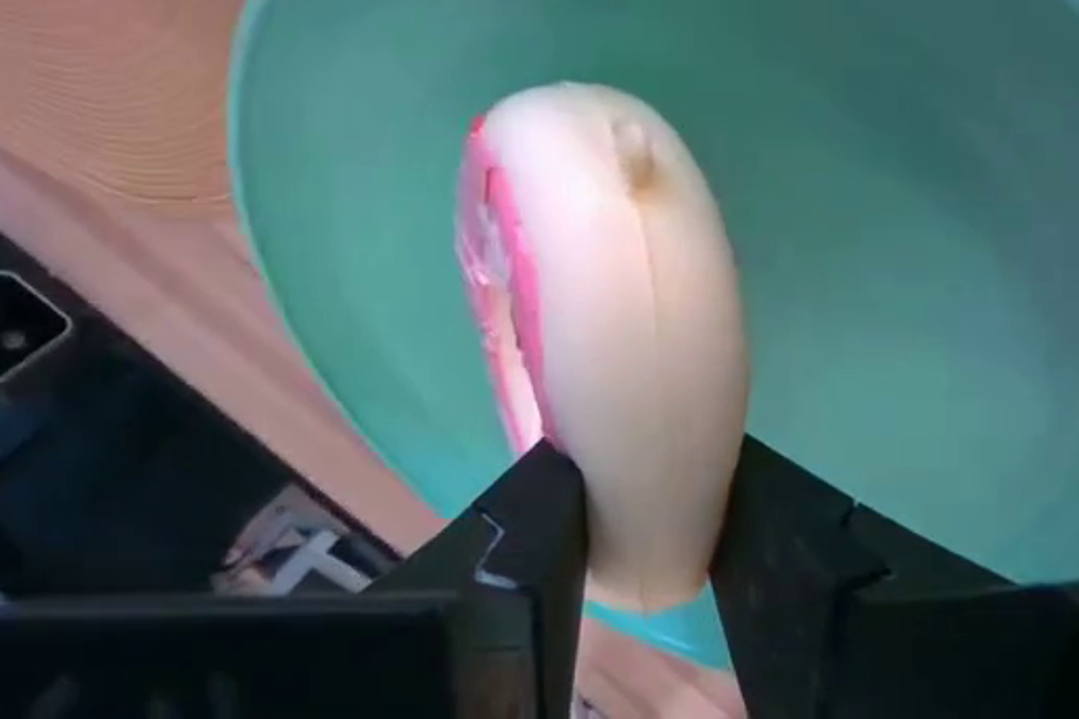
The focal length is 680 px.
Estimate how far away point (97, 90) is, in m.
0.199
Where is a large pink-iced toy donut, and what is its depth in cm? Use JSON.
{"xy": [597, 256], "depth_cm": 7.8}
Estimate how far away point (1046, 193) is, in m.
0.094
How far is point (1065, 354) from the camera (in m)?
0.108
